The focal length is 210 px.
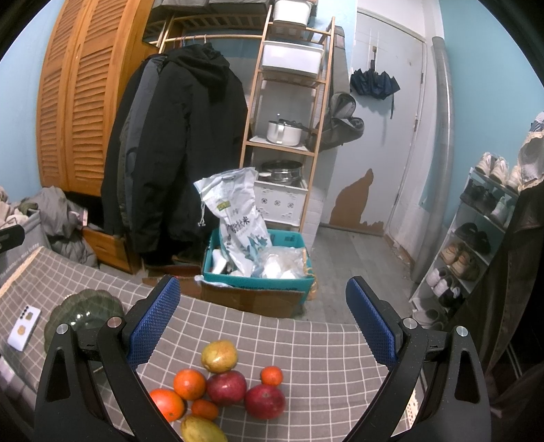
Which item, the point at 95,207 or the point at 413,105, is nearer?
the point at 95,207

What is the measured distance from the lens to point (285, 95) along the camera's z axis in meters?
0.952

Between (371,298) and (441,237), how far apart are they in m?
1.532

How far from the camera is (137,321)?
0.064m

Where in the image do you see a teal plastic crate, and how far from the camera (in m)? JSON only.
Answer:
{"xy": [256, 276], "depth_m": 0.658}

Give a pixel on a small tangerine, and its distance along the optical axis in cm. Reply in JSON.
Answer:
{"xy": [272, 375], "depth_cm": 31.5}

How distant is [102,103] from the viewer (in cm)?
53.4

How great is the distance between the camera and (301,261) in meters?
0.632

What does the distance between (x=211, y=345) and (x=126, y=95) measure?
0.843 m

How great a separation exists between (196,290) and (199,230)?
272 mm

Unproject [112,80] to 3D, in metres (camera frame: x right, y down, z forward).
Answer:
(-0.599, -0.538, 0.495)

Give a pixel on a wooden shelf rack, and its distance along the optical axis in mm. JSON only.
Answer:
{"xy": [287, 111], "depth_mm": 991}

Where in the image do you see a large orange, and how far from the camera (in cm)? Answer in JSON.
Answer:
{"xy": [189, 384], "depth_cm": 25.0}

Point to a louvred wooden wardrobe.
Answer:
(70, 101)

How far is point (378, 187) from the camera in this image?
1.644m

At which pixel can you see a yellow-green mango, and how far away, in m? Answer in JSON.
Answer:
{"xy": [219, 355], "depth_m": 0.309}

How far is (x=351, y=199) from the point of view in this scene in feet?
5.596

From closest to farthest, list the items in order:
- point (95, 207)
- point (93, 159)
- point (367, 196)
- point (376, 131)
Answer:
point (93, 159)
point (95, 207)
point (376, 131)
point (367, 196)

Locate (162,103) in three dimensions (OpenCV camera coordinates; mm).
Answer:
(-345, -374, 534)

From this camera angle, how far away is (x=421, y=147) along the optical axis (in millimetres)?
1359

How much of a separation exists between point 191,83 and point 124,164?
356 millimetres

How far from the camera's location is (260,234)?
2.550ft

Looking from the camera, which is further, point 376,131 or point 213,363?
point 376,131
